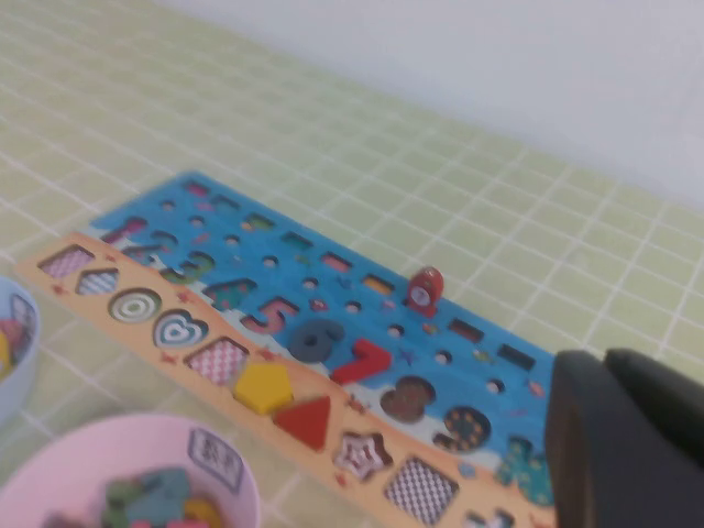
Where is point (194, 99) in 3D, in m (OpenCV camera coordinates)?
(-0.160, -0.185, 0.717)

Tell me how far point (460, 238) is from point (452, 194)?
2.68 inches

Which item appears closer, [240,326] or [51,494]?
[51,494]

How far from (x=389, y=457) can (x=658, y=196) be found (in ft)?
1.385

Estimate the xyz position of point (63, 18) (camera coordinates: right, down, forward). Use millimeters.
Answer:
(-356, -323, 854)

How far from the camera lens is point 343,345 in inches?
17.74

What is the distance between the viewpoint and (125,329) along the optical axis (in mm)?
450

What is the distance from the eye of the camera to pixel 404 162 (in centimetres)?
65.7

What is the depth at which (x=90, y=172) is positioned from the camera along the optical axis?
593 millimetres

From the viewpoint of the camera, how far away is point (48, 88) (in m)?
0.706

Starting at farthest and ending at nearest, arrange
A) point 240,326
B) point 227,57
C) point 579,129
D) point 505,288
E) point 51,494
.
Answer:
1. point 227,57
2. point 579,129
3. point 505,288
4. point 240,326
5. point 51,494

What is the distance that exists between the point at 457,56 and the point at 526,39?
78 millimetres

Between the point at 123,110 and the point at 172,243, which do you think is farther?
the point at 123,110

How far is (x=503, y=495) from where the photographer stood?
0.377 meters

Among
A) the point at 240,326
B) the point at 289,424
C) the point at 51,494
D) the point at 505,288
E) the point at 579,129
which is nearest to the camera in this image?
the point at 51,494

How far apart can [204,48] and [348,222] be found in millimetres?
382

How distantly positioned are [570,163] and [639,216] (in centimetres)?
9.6

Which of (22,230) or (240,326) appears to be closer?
(240,326)

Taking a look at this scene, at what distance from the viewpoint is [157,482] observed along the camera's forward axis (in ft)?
1.136

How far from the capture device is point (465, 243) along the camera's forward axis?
1.846 ft

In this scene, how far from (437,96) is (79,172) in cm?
38.2

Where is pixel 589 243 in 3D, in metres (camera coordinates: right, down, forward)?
(0.213, -0.024, 0.579)

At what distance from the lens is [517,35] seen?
0.650 meters
